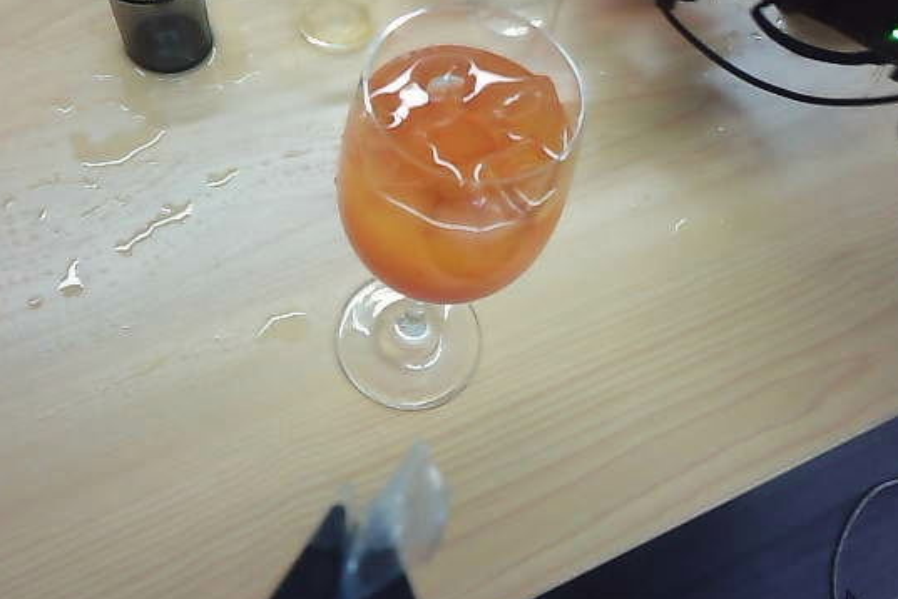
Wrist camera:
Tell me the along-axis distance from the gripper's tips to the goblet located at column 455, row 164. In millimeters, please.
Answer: 140 millimeters more.
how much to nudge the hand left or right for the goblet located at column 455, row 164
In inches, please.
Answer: From here, 0.6 inches right.
